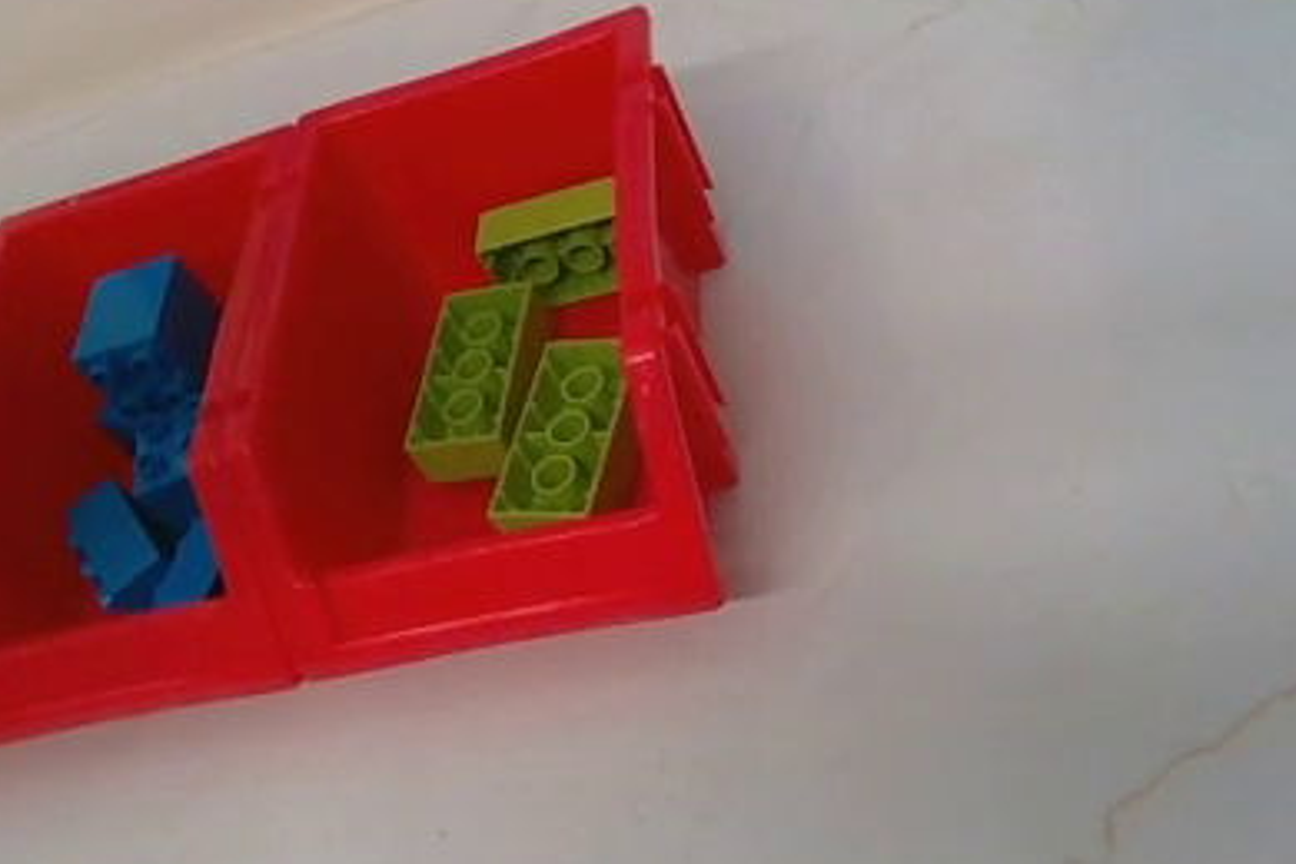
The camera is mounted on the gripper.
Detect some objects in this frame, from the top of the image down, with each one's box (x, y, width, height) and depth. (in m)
red plastic bin: [196, 10, 538, 668]; 0.375 m
green toy brick: [475, 179, 143, 127]; 0.422 m
blue toy brick: [73, 256, 146, 156]; 0.403 m
green toy brick: [405, 282, 140, 200]; 0.409 m
green toy brick: [488, 339, 150, 193]; 0.373 m
blue toy brick: [100, 369, 103, 76]; 0.421 m
blue toy brick: [136, 429, 63, 106]; 0.399 m
blue toy brick: [70, 482, 99, 129]; 0.402 m
blue toy brick: [153, 518, 70, 90]; 0.384 m

